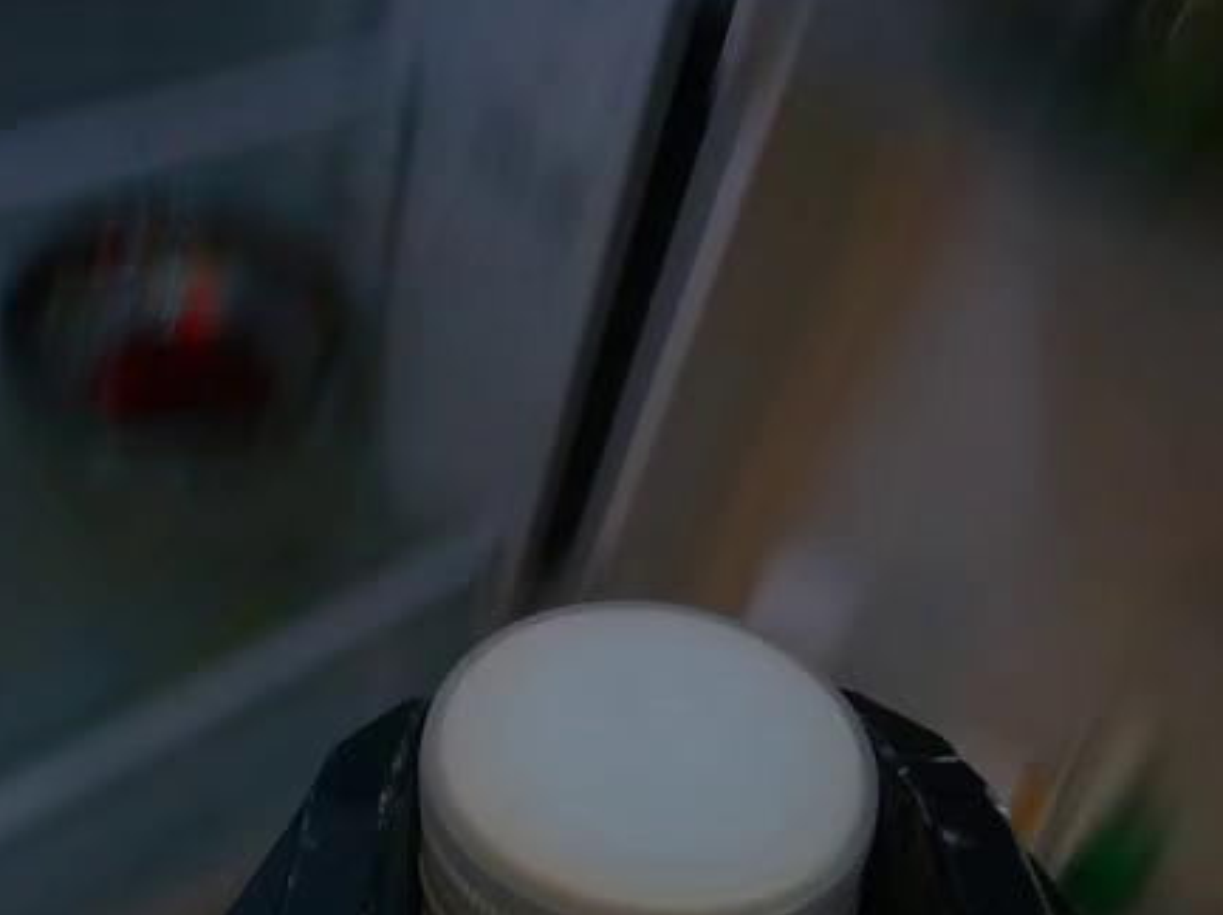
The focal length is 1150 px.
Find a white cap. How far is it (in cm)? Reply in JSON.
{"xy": [651, 794], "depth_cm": 8.7}
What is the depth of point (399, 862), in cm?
8.4
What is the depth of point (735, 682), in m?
0.099
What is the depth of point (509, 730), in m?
0.094
